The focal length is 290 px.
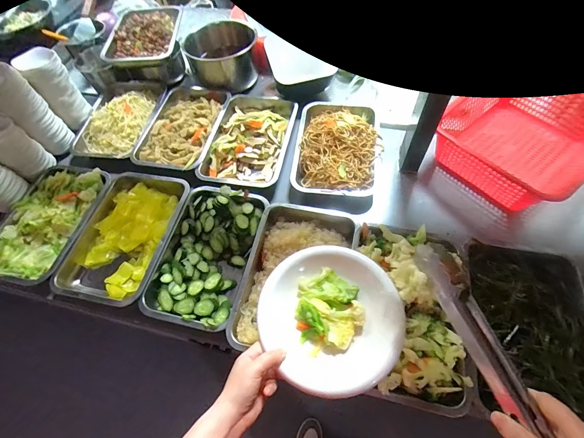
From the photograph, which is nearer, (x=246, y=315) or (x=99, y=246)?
(x=246, y=315)

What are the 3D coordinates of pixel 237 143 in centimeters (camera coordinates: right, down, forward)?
(-13.6, -18.7, 73.3)

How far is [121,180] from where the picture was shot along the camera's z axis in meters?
0.711

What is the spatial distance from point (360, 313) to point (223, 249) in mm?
312

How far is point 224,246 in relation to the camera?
2.015ft

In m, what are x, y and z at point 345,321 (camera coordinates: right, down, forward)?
(0.081, 0.156, 0.445)

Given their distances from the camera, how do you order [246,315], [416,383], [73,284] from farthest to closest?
[73,284] > [246,315] > [416,383]

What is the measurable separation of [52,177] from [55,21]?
67.6 cm

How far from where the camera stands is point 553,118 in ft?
2.387

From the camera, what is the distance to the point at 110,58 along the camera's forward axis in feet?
2.684

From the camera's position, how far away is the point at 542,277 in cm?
52.9

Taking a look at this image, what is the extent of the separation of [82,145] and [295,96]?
0.606 metres

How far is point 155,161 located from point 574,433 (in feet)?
2.723

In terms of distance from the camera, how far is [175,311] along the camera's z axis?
1.791 ft

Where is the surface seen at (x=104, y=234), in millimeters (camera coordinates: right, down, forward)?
(-420, 35, 658)

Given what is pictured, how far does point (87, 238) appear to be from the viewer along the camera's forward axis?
2.162ft

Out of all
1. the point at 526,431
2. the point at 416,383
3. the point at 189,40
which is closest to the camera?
the point at 526,431

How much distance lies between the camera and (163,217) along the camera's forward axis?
672mm

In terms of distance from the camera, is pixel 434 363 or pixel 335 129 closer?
pixel 434 363

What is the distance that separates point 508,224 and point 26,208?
1086 mm

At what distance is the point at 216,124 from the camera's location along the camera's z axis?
0.760 m

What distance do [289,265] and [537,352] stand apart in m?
0.419

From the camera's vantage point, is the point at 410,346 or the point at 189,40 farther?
the point at 189,40
